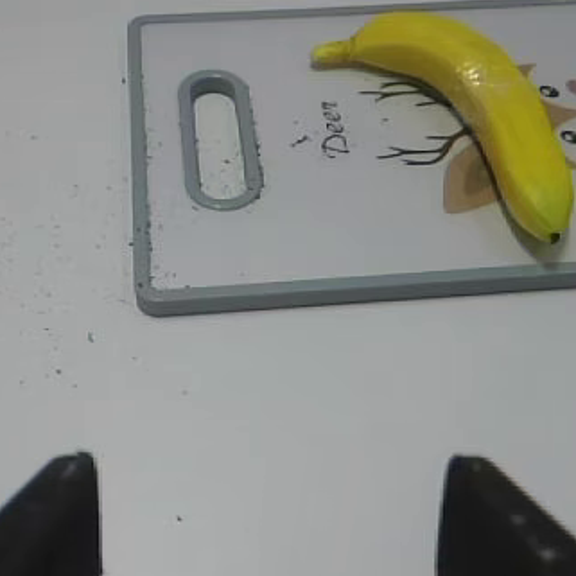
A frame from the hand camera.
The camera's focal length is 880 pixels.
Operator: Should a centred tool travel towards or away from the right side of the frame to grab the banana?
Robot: towards
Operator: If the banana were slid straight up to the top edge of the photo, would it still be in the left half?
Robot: no
